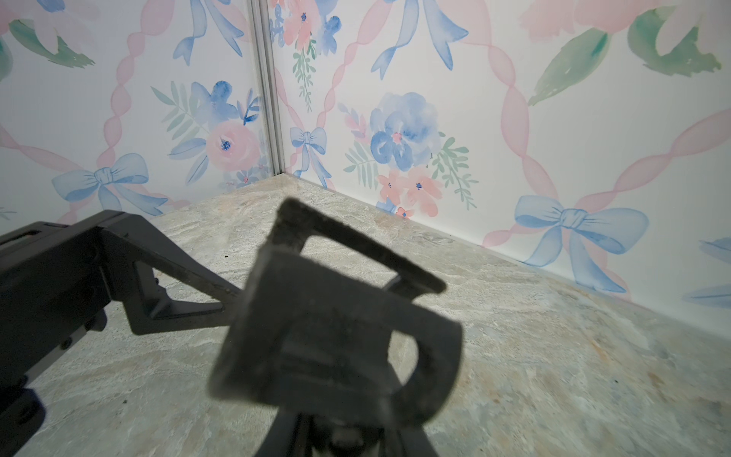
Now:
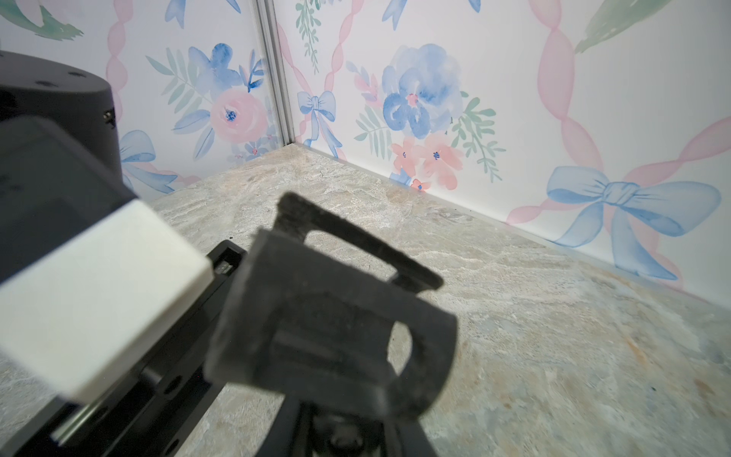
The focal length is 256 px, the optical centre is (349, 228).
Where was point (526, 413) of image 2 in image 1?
[513, 407]
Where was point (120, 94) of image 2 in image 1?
[121, 119]
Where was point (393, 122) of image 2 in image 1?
[379, 156]
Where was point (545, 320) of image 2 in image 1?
[522, 326]
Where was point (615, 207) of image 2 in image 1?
[570, 230]
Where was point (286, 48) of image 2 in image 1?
[281, 89]
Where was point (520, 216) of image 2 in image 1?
[493, 240]
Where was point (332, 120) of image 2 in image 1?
[323, 153]
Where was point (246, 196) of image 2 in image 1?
[240, 219]
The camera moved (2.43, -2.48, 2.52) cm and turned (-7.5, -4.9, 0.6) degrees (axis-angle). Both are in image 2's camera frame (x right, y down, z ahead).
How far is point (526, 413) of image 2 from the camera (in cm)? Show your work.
Match in image 1: (513, 407)
Lens distortion: small, but non-square pixels can throw off triangulation
Estimated depth ≈ 21.8 cm
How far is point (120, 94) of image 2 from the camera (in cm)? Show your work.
Match in image 1: (121, 119)
Lens distortion: small, but non-square pixels can throw off triangulation
Estimated depth ≈ 46.5 cm
